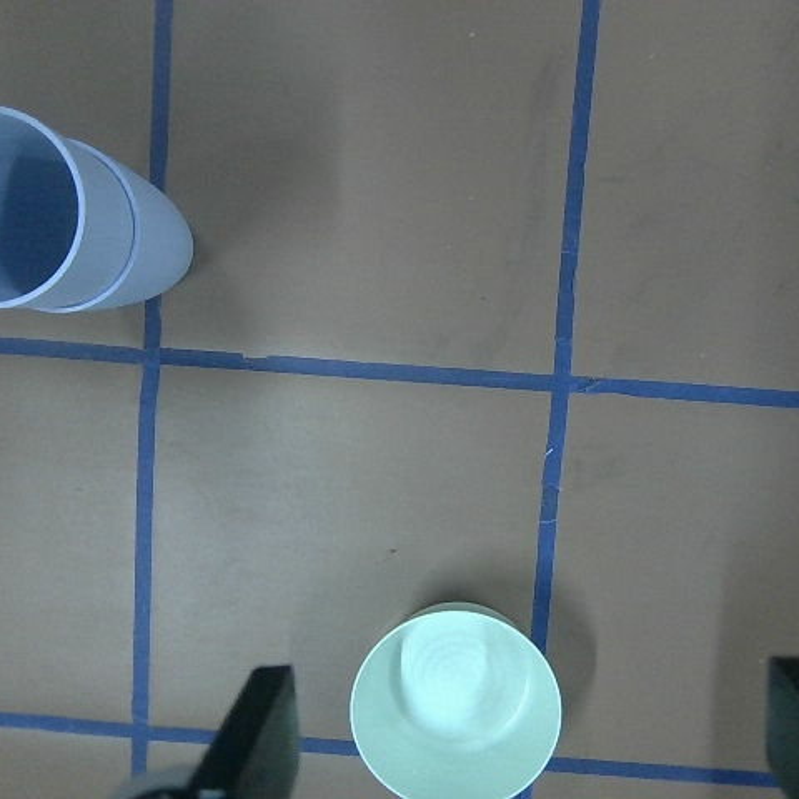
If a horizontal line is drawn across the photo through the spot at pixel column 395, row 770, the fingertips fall above it.
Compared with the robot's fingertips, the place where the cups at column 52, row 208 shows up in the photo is higher.
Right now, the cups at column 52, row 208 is 14 inches from the gripper tips.
